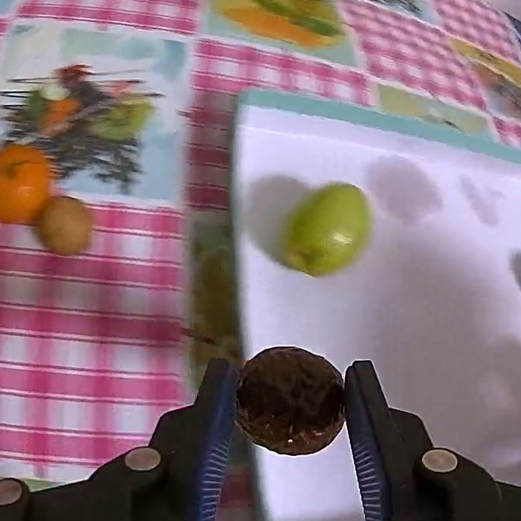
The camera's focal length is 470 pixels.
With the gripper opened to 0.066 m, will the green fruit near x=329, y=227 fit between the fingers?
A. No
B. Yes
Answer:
B
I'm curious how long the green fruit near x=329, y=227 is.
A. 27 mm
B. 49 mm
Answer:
B
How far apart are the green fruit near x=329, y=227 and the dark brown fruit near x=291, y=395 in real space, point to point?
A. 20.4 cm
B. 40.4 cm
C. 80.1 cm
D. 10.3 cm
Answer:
D
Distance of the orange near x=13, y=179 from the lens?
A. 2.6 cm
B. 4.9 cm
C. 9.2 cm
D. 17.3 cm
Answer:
D
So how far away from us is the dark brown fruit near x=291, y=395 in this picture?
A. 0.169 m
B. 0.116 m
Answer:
B
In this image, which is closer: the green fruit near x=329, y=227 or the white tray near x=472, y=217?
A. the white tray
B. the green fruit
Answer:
B
